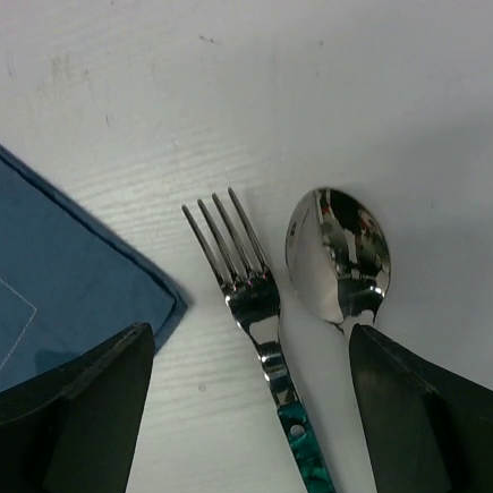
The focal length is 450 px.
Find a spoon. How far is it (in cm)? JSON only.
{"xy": [338, 255], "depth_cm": 17.1}
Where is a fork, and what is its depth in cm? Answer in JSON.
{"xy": [258, 307], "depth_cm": 19.6}
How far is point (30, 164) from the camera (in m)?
0.20
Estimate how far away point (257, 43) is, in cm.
18.2
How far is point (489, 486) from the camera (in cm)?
6.0
